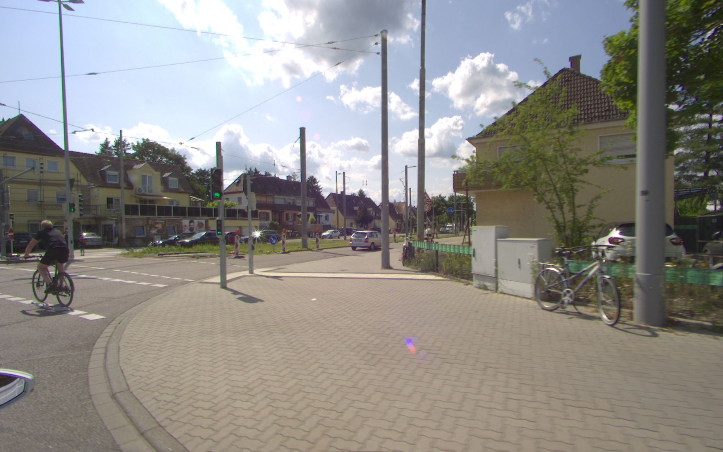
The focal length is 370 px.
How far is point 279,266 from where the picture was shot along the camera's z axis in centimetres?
1614

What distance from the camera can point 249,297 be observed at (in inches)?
332

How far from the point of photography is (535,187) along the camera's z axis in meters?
8.84

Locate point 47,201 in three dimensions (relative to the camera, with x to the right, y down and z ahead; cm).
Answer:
(-3088, -299, 3629)

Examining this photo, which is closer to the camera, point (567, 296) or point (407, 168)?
point (567, 296)

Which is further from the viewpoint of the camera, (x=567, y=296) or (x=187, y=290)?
(x=187, y=290)

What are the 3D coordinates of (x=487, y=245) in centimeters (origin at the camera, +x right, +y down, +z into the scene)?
(280, 27, 829)

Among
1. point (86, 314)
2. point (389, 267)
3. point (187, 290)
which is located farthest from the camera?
point (389, 267)

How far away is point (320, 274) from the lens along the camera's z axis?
492 inches

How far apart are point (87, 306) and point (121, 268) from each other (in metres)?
8.32

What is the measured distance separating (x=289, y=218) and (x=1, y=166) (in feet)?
129

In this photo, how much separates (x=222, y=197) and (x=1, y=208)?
37.6 metres

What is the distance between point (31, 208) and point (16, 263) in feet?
77.4

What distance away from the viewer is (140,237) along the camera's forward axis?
3882cm

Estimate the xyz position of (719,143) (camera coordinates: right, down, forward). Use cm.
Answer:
(3419, -821, 3536)

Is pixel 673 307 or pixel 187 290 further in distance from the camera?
pixel 187 290

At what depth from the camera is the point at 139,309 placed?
744 cm

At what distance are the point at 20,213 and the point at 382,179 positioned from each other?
39276mm

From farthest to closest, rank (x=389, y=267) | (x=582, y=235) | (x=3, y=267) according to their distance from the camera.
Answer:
(x=3, y=267)
(x=389, y=267)
(x=582, y=235)

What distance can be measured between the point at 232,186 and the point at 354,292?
59233 millimetres

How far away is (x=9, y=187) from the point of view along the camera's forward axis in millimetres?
28201

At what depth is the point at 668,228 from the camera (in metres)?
5.01

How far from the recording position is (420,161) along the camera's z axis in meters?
17.7
